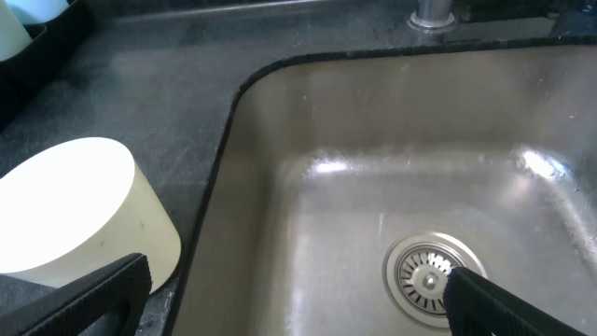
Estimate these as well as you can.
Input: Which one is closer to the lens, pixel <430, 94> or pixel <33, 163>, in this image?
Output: Pixel <33, 163>.
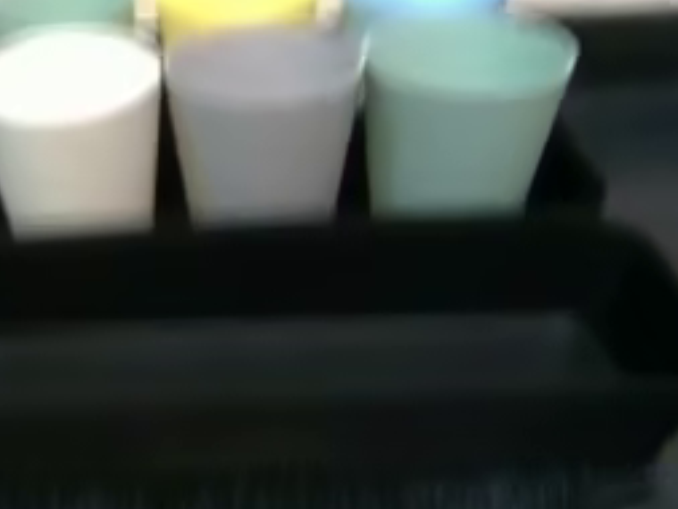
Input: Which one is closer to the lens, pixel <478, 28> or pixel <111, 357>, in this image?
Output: Pixel <111, 357>.
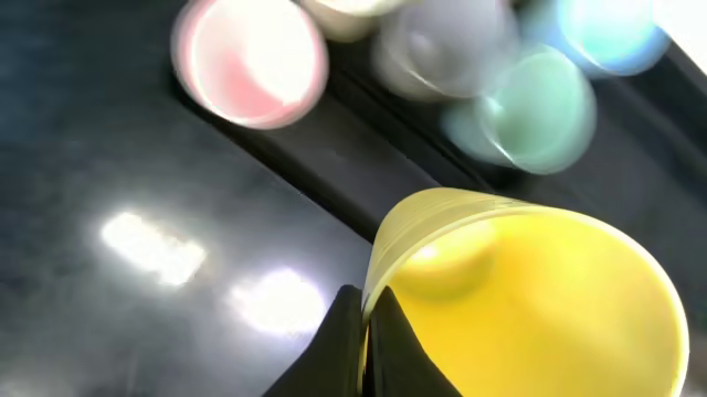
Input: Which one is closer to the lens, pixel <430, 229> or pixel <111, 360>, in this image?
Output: Pixel <430, 229>.
